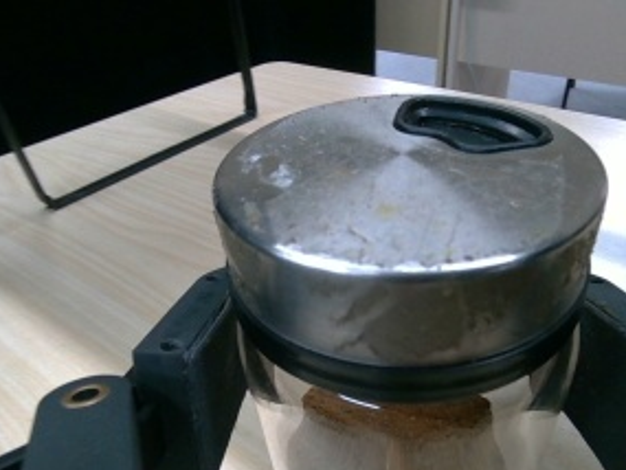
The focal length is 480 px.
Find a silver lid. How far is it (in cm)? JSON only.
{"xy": [409, 242], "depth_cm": 4.7}
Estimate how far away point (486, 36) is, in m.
1.566
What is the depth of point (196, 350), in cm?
6.0
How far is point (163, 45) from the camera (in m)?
1.036
